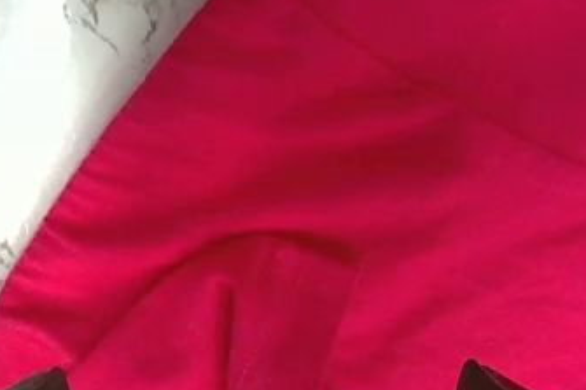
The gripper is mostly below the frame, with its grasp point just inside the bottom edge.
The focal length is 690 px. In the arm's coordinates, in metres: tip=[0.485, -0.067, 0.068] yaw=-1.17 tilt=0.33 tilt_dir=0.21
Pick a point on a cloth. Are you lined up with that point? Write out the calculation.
Cloth: at (495, 126)
Spot straight below the gripper: (250, 279)
Gap right in the image ≈ 0.062 m
Gap up in the image ≈ 0.040 m
Image right, in the arm's axes = (cos(yaw), sin(yaw)) = (cos(-1.17), sin(-1.17)) = (0.390, -0.921)
Image up, in the arm's axes = (-sin(yaw), cos(yaw)) = (0.921, 0.390)
Move = gap right × image right + gap up × image up = 0.062 × (0.390, -0.921) + 0.040 × (0.921, 0.390) = (0.061, -0.042) m
Target = tip + move = (0.485, -0.067) + (0.061, -0.042) = (0.546, -0.109) m
Length of the move = √(0.061² + (-0.042)²) = 0.074 m
Lined up (within 0.02 m)? 0.074 ≥ 0.02, so no
